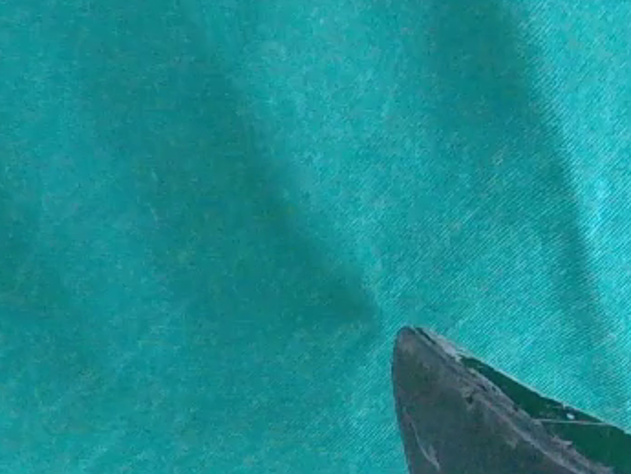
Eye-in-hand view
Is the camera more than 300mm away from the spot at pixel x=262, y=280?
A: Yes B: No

B

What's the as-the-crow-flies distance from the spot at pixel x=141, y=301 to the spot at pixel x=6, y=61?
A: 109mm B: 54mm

B

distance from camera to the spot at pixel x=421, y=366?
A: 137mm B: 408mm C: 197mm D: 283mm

A

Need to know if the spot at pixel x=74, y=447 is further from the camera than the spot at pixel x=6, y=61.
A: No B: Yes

B

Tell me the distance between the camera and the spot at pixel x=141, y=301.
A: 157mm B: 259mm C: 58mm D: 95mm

A

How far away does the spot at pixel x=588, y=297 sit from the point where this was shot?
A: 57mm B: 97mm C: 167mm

C

